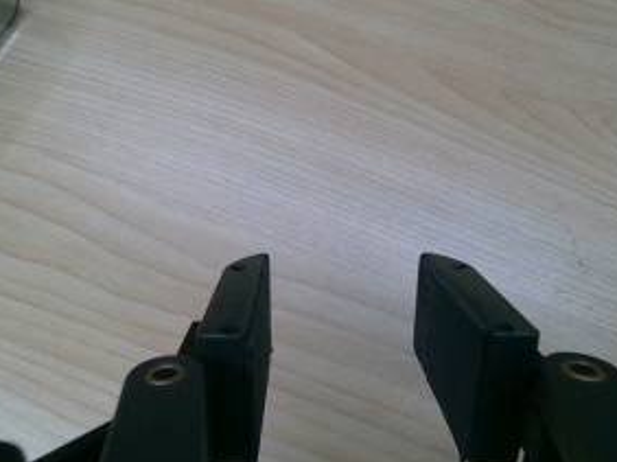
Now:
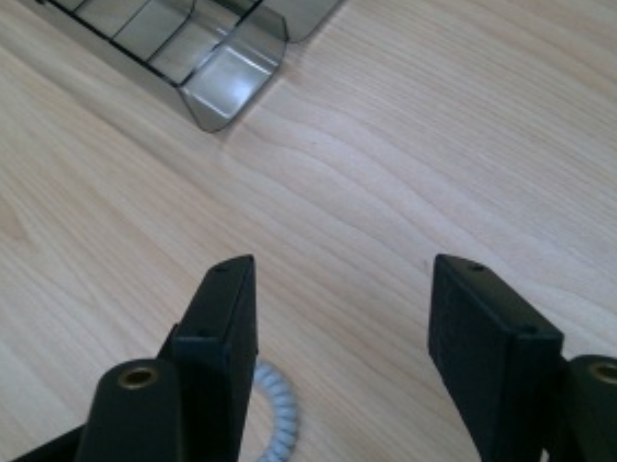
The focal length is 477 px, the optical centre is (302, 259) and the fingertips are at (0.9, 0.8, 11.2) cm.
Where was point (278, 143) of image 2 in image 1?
out of view
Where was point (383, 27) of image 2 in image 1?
[56, 47]
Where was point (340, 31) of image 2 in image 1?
[10, 60]
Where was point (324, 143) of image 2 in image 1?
out of view
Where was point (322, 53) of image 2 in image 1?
out of view
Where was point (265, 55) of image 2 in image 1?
out of view
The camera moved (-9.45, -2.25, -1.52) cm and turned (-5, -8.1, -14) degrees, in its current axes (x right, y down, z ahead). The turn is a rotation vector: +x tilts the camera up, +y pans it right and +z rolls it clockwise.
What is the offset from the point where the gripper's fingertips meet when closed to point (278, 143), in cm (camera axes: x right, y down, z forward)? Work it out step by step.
Same point in image 1: out of view, so can't triangulate
Depth ≈ 22.3 cm
Right of the camera = (x − centre x) × depth ÷ focal length = (278 − 302) × 22.3 ÷ 477 = -1.1 cm
Down from the camera = (y − centre y) × depth ÷ focal length = (143 − 259) × 22.3 ÷ 477 = -5.4 cm
From the fingertips = (right, down, depth) − fingertips = (-1.1, -5.4, 22.3) − (0.9, 0.8, 11.2) = (-2.0, -6.2, 11.1) cm
Would the fingertips close on that exact spot? no
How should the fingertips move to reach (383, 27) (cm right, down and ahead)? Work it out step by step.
Same point in image 1: (56, 47)
Lens distortion: small
Corrected for the turn = (56, 47) rotated by (5, 8.1, 14) degrees = (188, -37)
Shift in x = 188 − 383 = -195 px
Pixels from centre = 188 − 302 = -114 px
Depth = (focal length × move right − pixels from centre × move ahead) ÷ shift = (477 × (-9.45) − (-114) × (-1.52)) ÷ (-195) = (-4507.65 − 173.28) ÷ (-195) = -4680.93 ÷ (-195) = 24.0 cm
Right of the camera ≈ 4.2 cm
Down from the camera ≈ -11.8 cm
From the fingertips = (right, down, depth) − fingertips = (4.2, -11.8, 24.0) − (0.9, 0.8, 11.2) = (3.3, -12.6, 12.8) cm
Would the fingertips close on that exact spot? no
